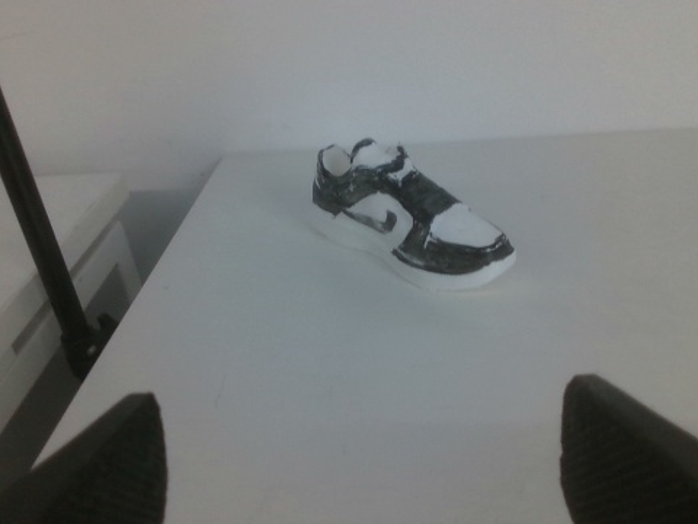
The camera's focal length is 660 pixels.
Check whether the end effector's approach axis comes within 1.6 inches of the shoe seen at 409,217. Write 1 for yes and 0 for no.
0
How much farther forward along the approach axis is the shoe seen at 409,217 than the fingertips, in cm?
Around 30.5 centimetres to go.
